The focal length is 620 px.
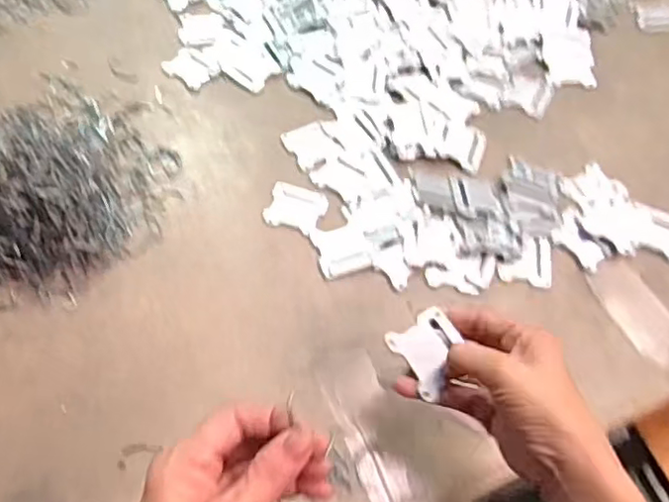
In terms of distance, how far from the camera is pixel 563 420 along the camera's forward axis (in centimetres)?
34.9

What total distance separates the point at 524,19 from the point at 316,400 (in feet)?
1.606

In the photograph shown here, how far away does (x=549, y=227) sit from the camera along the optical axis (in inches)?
22.77

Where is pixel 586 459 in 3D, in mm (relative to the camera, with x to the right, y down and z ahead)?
(130, 109, 340)

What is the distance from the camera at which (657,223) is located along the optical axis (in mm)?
584

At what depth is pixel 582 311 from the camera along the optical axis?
0.539m

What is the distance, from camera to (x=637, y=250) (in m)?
0.571

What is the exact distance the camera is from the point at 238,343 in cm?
50.9

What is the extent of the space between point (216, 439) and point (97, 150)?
1.292ft

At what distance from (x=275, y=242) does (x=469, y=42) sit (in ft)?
1.058

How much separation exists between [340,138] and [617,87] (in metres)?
0.303

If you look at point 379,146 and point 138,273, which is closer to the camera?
point 138,273

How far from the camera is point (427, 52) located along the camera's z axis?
0.671 meters

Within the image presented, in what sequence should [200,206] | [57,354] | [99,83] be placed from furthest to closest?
1. [99,83]
2. [200,206]
3. [57,354]

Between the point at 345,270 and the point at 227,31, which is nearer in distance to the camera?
the point at 345,270

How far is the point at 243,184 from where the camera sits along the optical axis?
0.586m

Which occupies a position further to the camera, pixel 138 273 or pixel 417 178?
pixel 417 178

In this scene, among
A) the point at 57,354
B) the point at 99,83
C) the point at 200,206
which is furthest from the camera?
the point at 99,83

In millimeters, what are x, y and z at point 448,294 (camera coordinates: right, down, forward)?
(96, 37, 543)

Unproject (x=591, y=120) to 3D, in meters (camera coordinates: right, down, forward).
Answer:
(0.259, -0.133, 0.657)

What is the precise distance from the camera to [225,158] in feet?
1.971

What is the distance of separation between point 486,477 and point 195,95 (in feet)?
1.491

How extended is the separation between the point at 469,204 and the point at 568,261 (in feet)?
0.320
